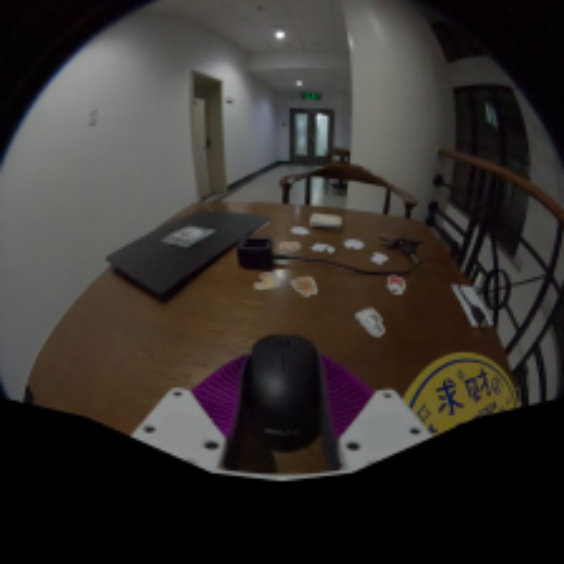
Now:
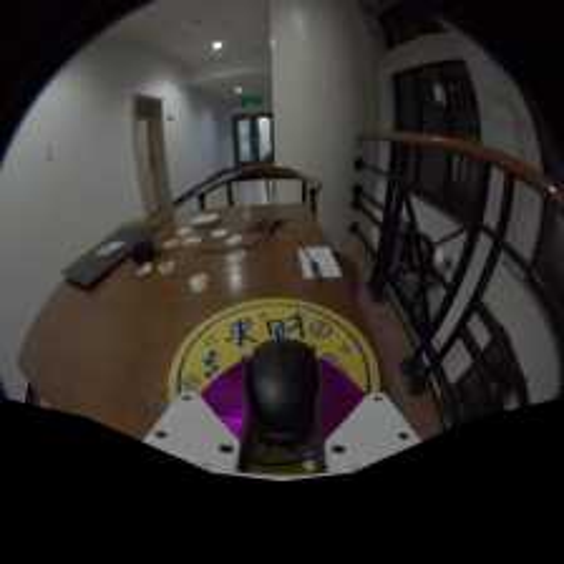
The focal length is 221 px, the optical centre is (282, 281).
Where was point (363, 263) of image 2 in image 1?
hidden
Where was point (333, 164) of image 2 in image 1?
[415, 177]
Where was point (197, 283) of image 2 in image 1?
[371, 322]
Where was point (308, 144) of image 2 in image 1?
[391, 151]
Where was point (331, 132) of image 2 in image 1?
[415, 143]
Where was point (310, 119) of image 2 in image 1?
[395, 125]
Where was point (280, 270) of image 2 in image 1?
[451, 314]
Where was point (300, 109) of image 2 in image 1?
[385, 113]
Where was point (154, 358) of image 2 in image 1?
hidden
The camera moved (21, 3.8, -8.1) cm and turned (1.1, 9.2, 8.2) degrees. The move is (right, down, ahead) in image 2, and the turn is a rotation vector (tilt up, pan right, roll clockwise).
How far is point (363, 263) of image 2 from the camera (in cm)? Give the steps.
Match in image 1: hidden, so can't triangulate
Depth ≈ 146.8 cm
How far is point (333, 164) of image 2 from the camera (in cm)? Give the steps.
Match in image 1: (415, 177)
Lens distortion: too large to triangulate
Depth ≈ 129.1 cm
